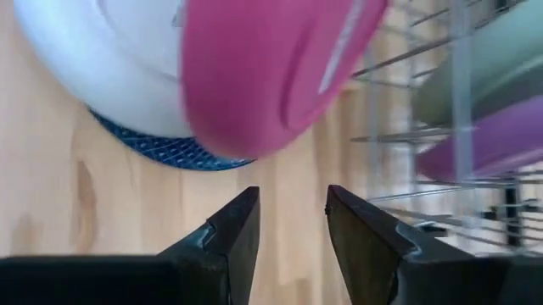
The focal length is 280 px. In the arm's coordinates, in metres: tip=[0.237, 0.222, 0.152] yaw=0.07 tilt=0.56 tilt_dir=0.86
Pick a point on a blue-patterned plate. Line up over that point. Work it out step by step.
Blue-patterned plate: at (174, 152)
Going straight down, the gripper lands at: (213, 175)
Error right in the image ~ -0.036 m
Error up in the image ~ 0.021 m
Image right, in the arm's axes = (cos(yaw), sin(yaw)) = (cos(0.07), sin(0.07)) = (0.998, 0.070)
Image up, in the arm's axes = (-sin(yaw), cos(yaw)) = (-0.070, 0.998)
Move = error right * image right + error up * image up = -0.036 * (0.998, 0.070) + 0.021 * (-0.070, 0.998) = (-0.037, 0.018) m
Goal = tip + move = (0.237, 0.222) + (-0.037, 0.018) = (0.200, 0.240) m
Distance to move = sqrt((-0.037)**2 + 0.018**2) = 0.041 m
Lined up to begin with (within 0.02 m)? 0.041 >= 0.02, so no
